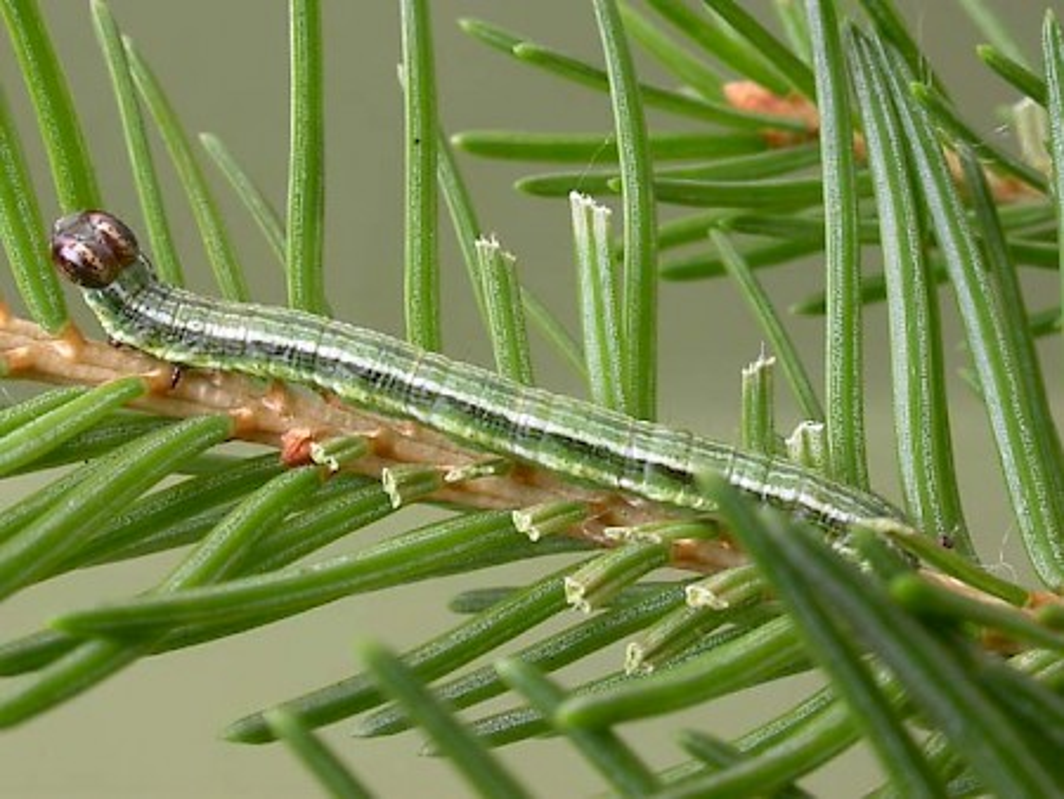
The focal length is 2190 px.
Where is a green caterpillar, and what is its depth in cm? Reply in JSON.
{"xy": [422, 388], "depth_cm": 6.5}
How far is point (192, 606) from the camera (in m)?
0.051
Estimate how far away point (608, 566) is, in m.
0.058
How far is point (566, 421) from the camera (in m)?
0.064
